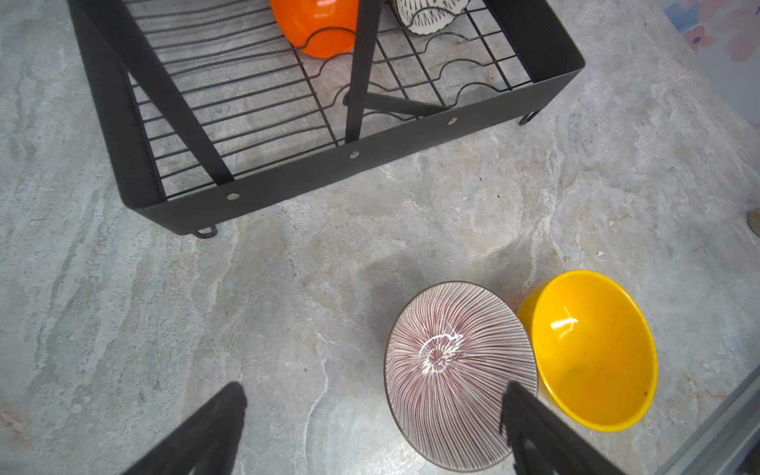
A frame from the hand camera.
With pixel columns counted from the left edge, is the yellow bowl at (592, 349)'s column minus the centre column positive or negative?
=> positive
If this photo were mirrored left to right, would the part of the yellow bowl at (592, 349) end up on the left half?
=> yes
